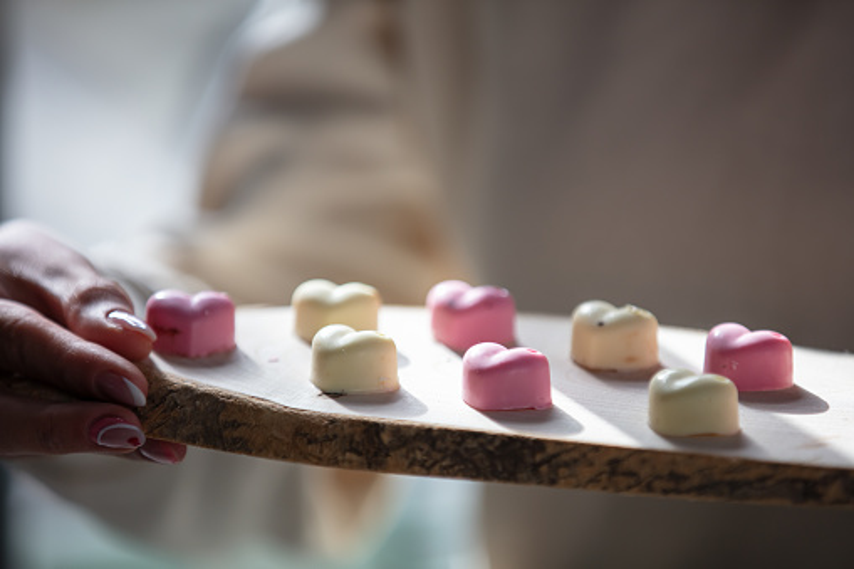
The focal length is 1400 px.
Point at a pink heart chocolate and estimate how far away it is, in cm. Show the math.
Pixel: (192, 323)
Edge pixels: (146, 318), (234, 328)
Apparent size = √((234 − 146)² + (328 − 318)²) = 89 px
Physical size ≈ 2.8 cm
Distance = focal length × physical size / apparent size = 1400 × 2.8 / 89 = 44.0 cm
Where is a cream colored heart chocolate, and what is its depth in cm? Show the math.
Pixel: (692, 403)
Edge pixels: (650, 398), (737, 410)
Apparent size = √((737 − 650)² + (410 − 398)²) = 88 px
Physical size ≈ 2.4 cm
Distance = focal length × physical size / apparent size = 1400 × 2.4 / 88 = 38.2 cm
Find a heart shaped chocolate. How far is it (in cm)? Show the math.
Pixel: (750, 358)
Edge pixels: (707, 343), (792, 371)
Apparent size = √((792 − 707)² + (371 − 343)²) = 89 px
Physical size ≈ 2.7 cm
Distance = focal length × physical size / apparent size = 1400 × 2.7 / 89 = 42.5 cm
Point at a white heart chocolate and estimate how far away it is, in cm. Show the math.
Pixel: (353, 361)
Edge pixels: (312, 353), (396, 370)
Apparent size = √((396 − 312)² + (370 − 353)²) = 86 px
Physical size ≈ 2.5 cm
Distance = focal length × physical size / apparent size = 1400 × 2.5 / 86 = 40.7 cm
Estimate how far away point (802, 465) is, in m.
0.364
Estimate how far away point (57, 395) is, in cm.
42.1
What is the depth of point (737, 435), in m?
0.387
